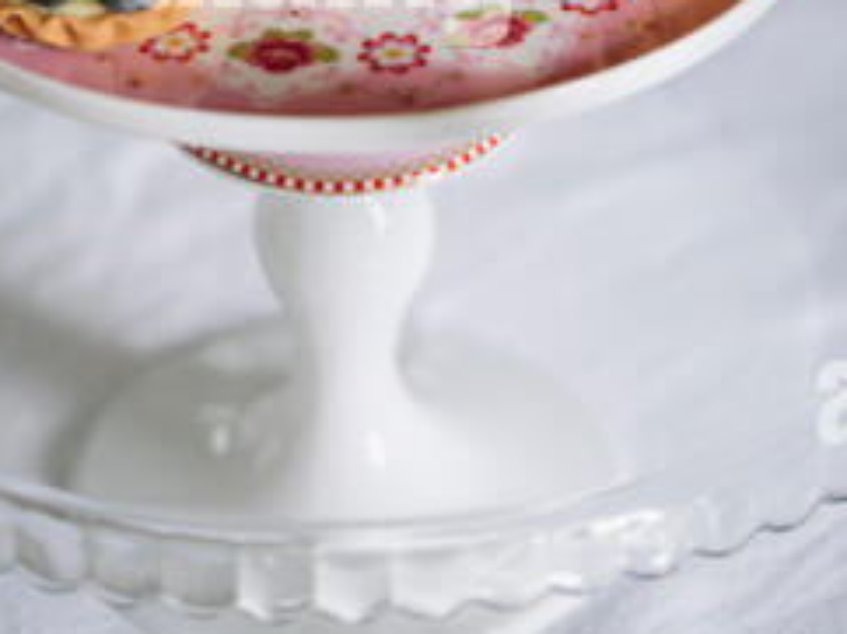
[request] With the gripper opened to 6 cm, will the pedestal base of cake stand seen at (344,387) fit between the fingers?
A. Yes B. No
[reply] B
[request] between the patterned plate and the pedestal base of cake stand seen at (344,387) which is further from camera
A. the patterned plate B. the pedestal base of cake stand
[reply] B
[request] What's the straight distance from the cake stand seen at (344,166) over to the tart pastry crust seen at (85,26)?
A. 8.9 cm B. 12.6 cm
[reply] A
